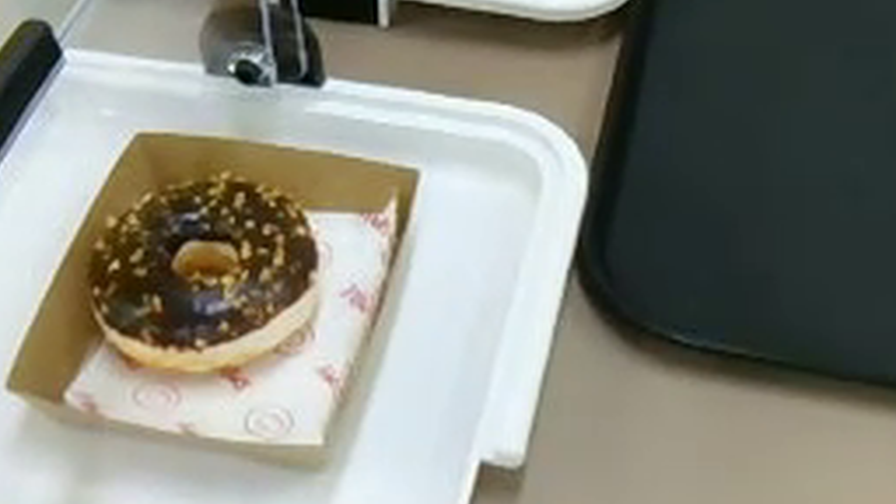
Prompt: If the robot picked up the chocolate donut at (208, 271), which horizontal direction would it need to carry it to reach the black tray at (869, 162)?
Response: Right.

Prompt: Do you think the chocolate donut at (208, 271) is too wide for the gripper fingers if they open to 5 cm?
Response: Yep.

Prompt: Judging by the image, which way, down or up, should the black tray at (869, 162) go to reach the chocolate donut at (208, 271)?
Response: Down.

